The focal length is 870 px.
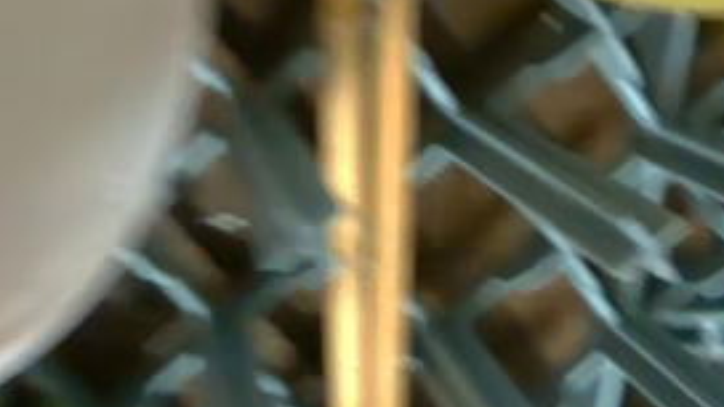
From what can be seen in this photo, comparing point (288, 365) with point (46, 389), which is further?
point (288, 365)

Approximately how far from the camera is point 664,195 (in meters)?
0.233

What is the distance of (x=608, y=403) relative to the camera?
24.0 cm

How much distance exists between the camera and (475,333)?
211 mm

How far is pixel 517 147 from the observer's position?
0.175 metres

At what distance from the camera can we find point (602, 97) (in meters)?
0.213

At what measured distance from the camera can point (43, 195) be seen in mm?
116

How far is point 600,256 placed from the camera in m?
0.138

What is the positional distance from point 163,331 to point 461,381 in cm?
7.3

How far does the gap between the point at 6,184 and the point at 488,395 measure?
0.111m

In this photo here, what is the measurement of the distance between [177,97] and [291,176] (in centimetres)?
2.1

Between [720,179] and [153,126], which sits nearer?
[153,126]

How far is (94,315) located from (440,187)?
90 millimetres

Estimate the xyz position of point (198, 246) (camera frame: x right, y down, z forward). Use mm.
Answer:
(-40, 10, 209)

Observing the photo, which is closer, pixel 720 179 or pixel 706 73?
pixel 720 179

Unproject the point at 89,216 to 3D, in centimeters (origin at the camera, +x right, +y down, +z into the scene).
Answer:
(-3.9, 0.2, 12.3)

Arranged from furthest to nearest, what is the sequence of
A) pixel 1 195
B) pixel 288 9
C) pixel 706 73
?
pixel 706 73, pixel 288 9, pixel 1 195

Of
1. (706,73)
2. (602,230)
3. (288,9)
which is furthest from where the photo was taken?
(706,73)

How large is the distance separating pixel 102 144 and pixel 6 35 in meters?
0.023

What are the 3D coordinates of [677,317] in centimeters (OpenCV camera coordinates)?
(8.2, 2.9, 23.2)

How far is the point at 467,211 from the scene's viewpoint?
0.225 metres

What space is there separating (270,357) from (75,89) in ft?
0.409

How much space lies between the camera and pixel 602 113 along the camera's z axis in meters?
0.215
